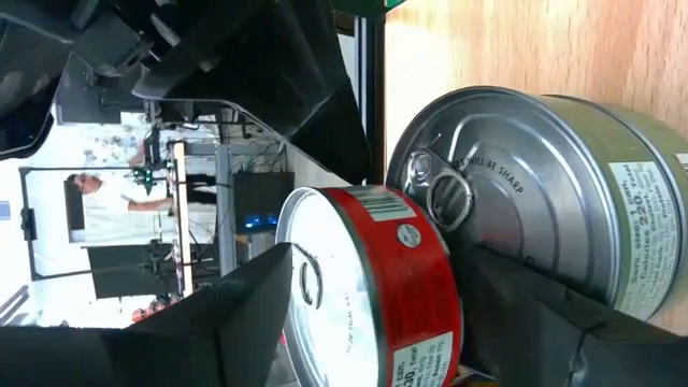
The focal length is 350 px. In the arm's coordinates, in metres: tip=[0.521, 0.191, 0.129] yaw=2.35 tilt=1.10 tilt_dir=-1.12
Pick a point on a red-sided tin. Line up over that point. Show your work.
Red-sided tin: pixel (398, 290)
Going straight down, the gripper lands at: (378, 257)
Gap right in the picture ≈ 0.020 m
Gap up in the picture ≈ -0.004 m
Picture right, in the arm's axes = (cos(yaw), sin(yaw)) = (cos(2.35), sin(2.35)) = (-0.703, 0.711)
Picture up, in the arm's axes = (-sin(yaw), cos(yaw)) = (-0.711, -0.703)
Move = gap right × picture right + gap up × picture up = 0.020 × (-0.703, 0.711) + (-0.004) × (-0.711, -0.703) = (-0.011, 0.017) m
Goal = tip + move = (0.521, 0.191) + (-0.011, 0.017) = (0.510, 0.208) m
Length of the move = √((-0.011)² + 0.017²) = 0.02025 m
Lined up before moving (within 0.02 m)? 0.02025 ≥ 0.02, so no
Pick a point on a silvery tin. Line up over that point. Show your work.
Silvery tin: pixel (559, 204)
Going straight down, the gripper lands at: (378, 257)
Gap right in the picture ≈ 0.044 m
Gap up in the picture ≈ 0.019 m
Picture right, in the arm's axes = (cos(yaw), sin(yaw)) = (cos(2.35), sin(2.35)) = (-0.703, 0.711)
Picture up, in the arm's axes = (-sin(yaw), cos(yaw)) = (-0.711, -0.703)
Move = gap right × picture right + gap up × picture up = 0.044 × (-0.703, 0.711) + 0.019 × (-0.711, -0.703) = (-0.044, 0.018) m
Goal = tip + move = (0.521, 0.191) + (-0.044, 0.018) = (0.477, 0.209) m
Length of the move = √((-0.044)² + 0.018²) = 0.048 m
Lined up before moving (within 0.02 m)? 0.048 ≥ 0.02, so no
